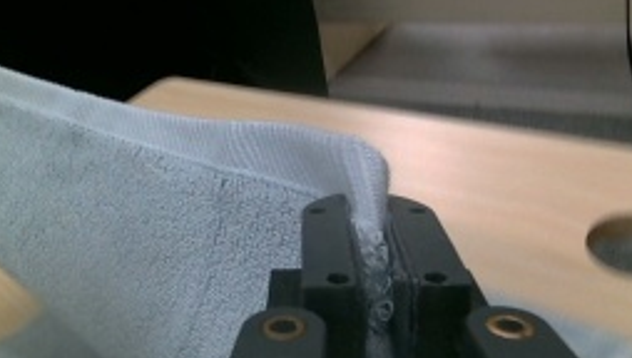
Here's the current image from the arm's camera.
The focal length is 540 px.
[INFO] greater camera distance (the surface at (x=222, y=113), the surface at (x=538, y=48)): The surface at (x=538, y=48)
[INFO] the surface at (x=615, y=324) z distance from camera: 0.26 m
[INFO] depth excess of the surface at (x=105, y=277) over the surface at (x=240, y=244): 0.04 m
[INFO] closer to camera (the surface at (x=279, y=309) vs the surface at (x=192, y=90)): The surface at (x=279, y=309)
